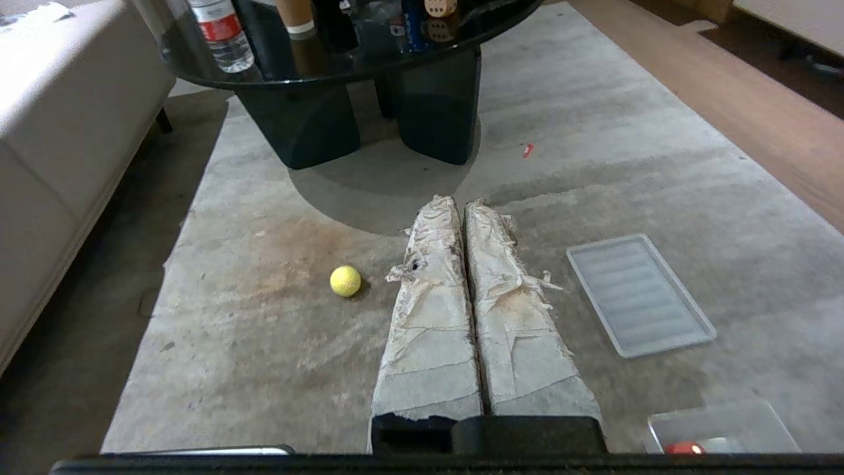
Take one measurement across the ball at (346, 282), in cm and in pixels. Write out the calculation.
Actual size ≈ 7.3 cm
Edges: (332, 271), (359, 292)
Apparent size = √((359 − 332)² + (292 − 271)²) = 34 px
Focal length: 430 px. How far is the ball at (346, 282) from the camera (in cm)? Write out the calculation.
Distance = focal length × actual size ÷ apparent size = 430 × 7.3 ÷ 34 = 92.3 cm
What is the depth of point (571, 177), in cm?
112.3
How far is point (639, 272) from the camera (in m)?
0.884
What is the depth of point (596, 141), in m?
1.220
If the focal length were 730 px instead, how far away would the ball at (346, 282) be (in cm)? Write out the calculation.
Distance = focal length × actual size ÷ apparent size = 730 × 7.3 ÷ 34 = 156.7 cm
